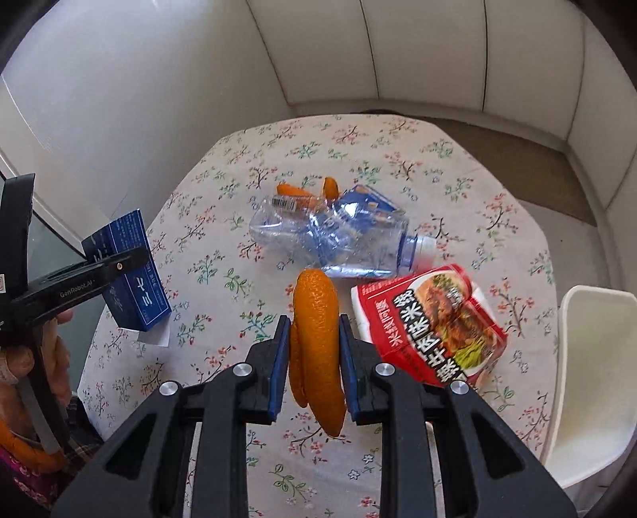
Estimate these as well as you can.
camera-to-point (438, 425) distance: 2.4 in
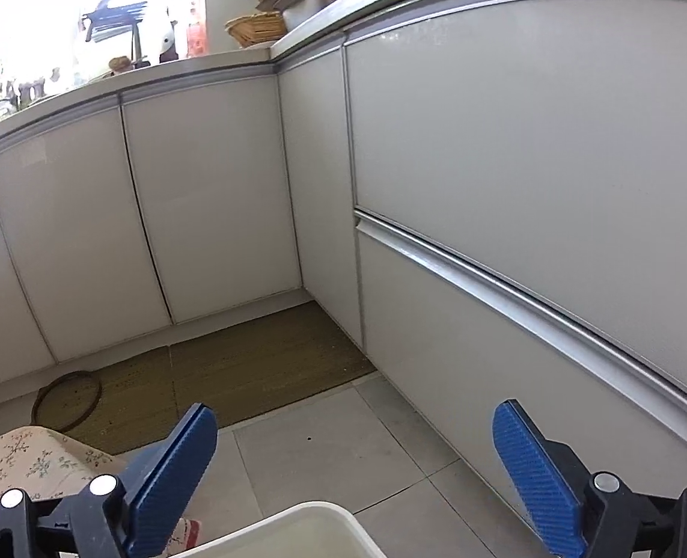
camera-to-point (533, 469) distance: 2.9 in
